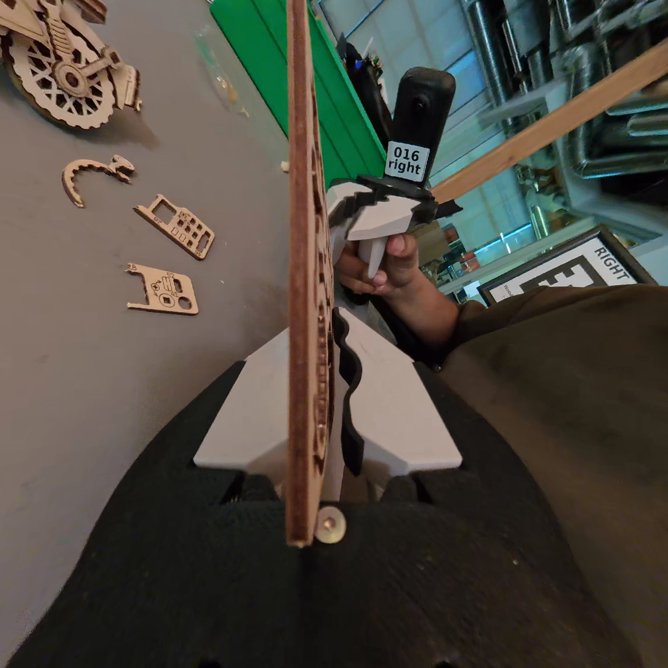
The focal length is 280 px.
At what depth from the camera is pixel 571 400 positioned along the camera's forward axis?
0.724 ft

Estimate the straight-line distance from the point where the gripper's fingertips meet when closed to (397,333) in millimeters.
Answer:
281

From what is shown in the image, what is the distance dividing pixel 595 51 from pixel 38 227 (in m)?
4.451

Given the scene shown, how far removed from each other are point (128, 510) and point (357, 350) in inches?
2.87

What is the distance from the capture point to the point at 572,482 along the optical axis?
0.599ft

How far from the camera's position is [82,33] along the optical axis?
115 millimetres

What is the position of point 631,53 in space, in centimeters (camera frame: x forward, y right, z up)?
(248.2, 263.3, 248.5)

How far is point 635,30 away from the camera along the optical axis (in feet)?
7.821

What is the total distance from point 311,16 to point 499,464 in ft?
1.545

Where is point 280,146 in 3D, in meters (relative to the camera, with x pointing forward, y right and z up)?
(0.359, -0.069, 0.240)

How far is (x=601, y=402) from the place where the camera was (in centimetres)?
21.0

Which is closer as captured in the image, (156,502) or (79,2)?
(156,502)

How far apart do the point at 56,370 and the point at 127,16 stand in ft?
0.877

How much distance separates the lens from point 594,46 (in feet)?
8.577

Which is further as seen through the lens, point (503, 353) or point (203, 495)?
point (503, 353)

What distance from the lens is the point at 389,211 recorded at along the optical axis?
7.44 inches

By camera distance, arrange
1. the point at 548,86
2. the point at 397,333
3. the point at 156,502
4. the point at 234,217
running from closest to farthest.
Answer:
1. the point at 156,502
2. the point at 234,217
3. the point at 397,333
4. the point at 548,86

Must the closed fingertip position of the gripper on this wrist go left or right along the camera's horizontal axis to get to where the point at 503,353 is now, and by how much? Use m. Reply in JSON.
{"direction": "right", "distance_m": 0.176}

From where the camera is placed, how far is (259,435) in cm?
7.0

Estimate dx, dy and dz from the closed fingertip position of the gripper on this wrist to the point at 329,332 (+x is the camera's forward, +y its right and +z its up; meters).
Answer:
(-0.041, -0.002, -0.014)

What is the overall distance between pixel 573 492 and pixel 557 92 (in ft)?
14.727

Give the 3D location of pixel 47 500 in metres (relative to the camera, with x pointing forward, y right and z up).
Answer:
(0.078, -0.079, -0.046)

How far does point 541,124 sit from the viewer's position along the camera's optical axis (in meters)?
2.140

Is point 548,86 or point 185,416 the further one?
point 548,86

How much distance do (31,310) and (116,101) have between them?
11.2 cm

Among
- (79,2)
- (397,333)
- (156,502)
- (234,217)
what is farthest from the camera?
(397,333)

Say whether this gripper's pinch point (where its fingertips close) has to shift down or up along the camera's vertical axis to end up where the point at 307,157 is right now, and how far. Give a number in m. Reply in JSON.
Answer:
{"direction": "up", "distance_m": 0.019}
